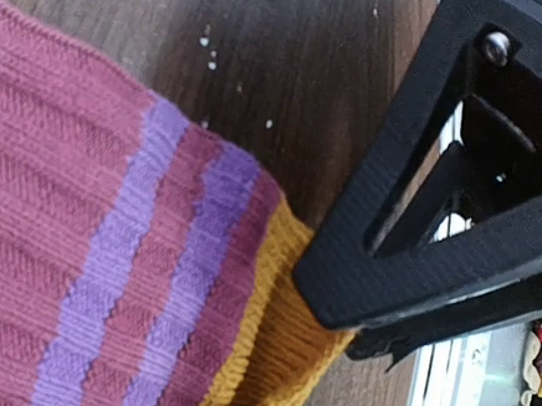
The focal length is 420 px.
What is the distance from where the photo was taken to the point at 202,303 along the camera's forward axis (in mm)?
83

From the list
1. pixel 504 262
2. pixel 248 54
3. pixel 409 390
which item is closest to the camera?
pixel 504 262

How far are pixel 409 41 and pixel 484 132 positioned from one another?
88 mm

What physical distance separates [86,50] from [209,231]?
0.142ft

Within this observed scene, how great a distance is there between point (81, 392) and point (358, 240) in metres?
0.058

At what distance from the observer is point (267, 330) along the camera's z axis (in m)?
0.093

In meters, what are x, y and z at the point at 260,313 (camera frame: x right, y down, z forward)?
(-0.002, 0.025, 0.093)

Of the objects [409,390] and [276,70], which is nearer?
[276,70]

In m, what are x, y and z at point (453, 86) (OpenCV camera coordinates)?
(0.039, -0.025, 0.081)

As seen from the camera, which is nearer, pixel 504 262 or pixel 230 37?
pixel 504 262

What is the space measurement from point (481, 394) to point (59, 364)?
30.4 cm

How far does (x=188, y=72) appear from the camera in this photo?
0.090m

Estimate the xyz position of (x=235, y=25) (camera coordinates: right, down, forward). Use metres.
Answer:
(-0.009, -0.046, 0.101)

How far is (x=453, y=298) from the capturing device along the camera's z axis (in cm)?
7.0

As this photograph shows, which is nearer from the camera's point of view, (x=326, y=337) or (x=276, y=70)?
(x=326, y=337)

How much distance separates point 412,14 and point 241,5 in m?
0.125

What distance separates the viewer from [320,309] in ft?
0.253

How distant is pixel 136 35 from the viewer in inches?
3.15

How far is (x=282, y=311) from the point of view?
94 mm

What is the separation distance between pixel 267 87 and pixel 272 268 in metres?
0.048

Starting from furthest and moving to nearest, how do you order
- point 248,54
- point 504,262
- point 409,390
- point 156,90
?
1. point 409,390
2. point 248,54
3. point 156,90
4. point 504,262

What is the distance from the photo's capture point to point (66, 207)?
63mm

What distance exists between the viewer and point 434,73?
0.079 metres
